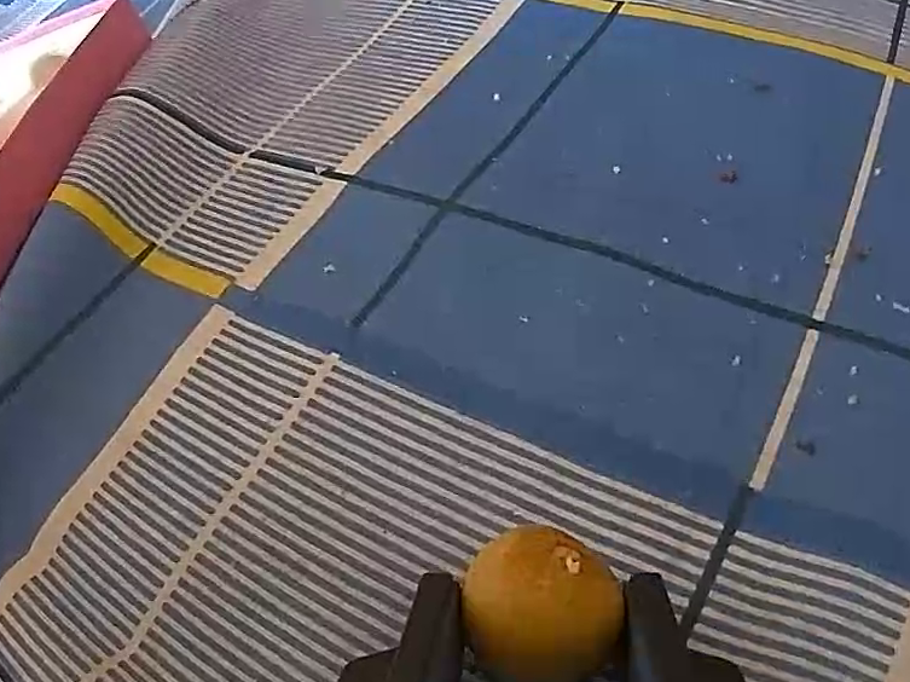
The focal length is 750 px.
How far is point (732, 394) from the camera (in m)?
0.147
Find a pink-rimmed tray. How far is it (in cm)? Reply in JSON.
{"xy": [47, 90], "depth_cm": 20.5}
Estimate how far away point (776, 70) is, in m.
0.203
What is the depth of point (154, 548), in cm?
14.0
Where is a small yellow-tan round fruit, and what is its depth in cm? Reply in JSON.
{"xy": [538, 597], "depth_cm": 11.0}
